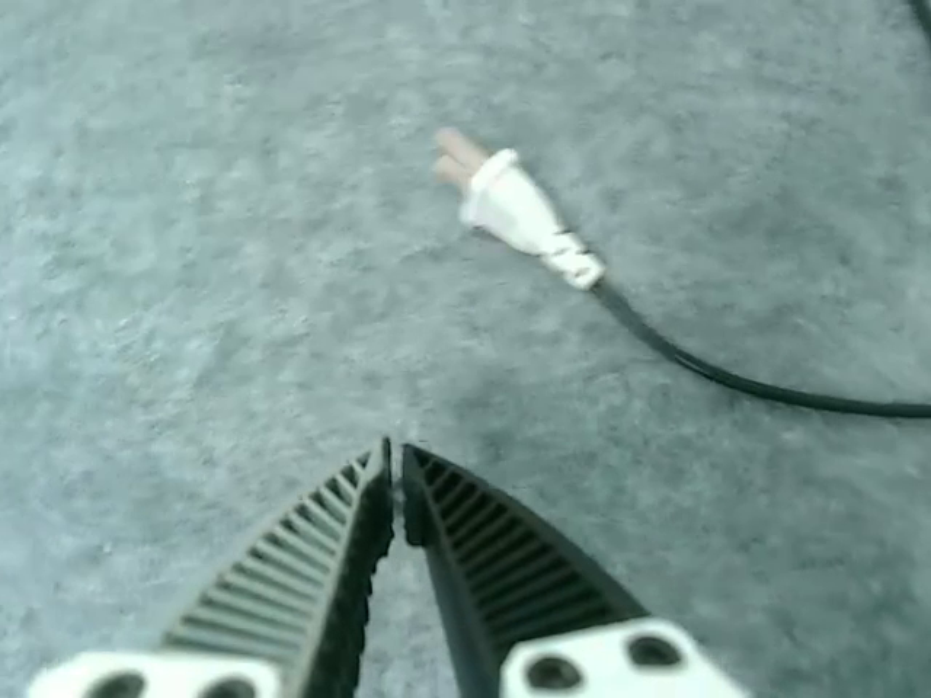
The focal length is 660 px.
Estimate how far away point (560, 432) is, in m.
0.155
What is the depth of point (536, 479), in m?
0.153
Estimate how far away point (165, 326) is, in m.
0.171
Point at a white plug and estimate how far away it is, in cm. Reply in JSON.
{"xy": [502, 202], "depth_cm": 15.3}
